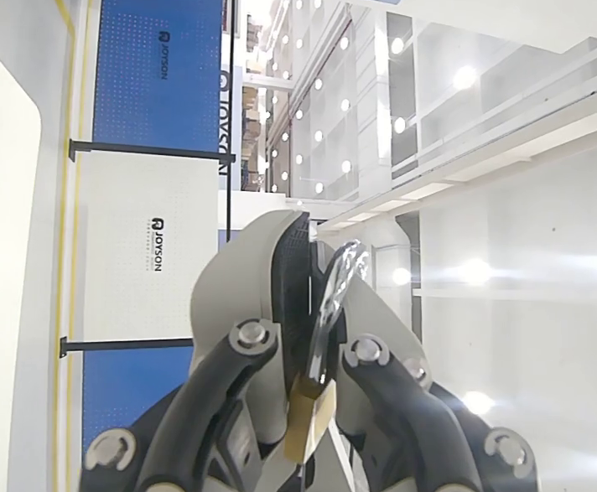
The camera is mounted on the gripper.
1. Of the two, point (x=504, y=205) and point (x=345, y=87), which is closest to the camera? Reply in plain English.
Checking point (x=504, y=205) against point (x=345, y=87), the one with less depth is point (x=504, y=205).
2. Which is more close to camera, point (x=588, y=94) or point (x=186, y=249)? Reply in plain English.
Depth-wise, of point (x=588, y=94) and point (x=186, y=249), the nearer is point (x=186, y=249).
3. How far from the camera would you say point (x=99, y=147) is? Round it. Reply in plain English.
Seen from the camera, point (x=99, y=147) lies at a depth of 2.8 meters.
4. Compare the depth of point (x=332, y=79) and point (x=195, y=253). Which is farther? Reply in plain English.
Measured from the camera, the farther of point (x=332, y=79) and point (x=195, y=253) is point (x=332, y=79).
